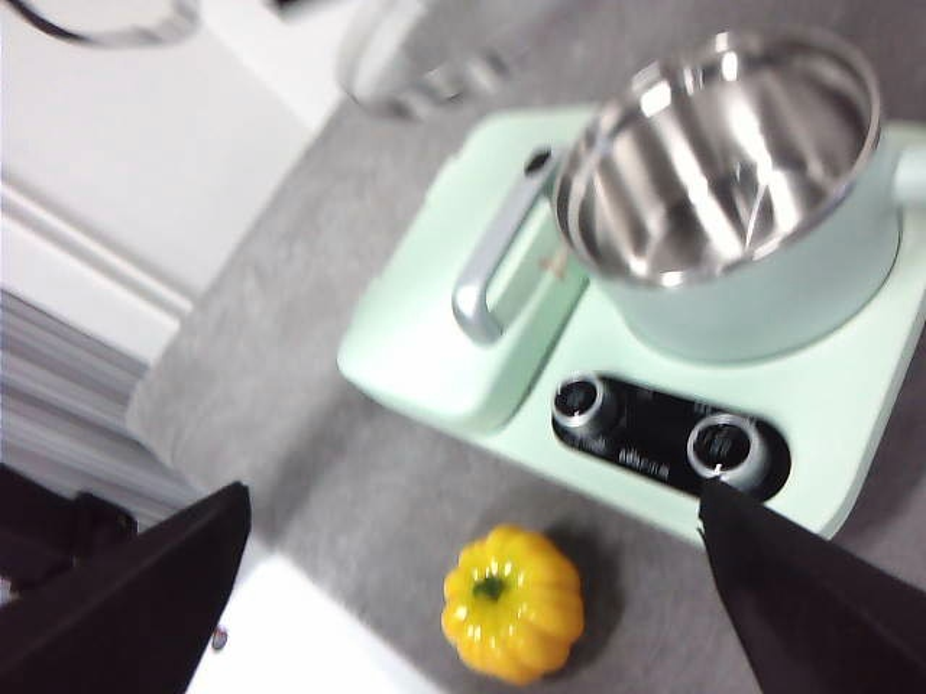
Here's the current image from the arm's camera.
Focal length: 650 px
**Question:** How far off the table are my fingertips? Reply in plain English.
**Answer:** I'd estimate 27.3 centimetres.

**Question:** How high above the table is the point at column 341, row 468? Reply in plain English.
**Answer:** It's 0.0 centimetres up.

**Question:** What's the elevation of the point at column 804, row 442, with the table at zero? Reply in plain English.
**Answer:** It's 5.5 centimetres up.

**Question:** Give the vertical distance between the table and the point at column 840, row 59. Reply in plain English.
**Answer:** Its height is 14.4 centimetres.

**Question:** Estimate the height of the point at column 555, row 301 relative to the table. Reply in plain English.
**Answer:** It's 7.2 centimetres up.

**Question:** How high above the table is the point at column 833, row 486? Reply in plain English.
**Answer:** Its height is 5.4 centimetres.

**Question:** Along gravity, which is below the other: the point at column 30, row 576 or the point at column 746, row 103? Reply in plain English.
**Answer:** The point at column 746, row 103 is lower.

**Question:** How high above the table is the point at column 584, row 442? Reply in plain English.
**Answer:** Its height is 5.7 centimetres.

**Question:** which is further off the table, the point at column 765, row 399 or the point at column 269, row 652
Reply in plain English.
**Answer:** It's the point at column 765, row 399.

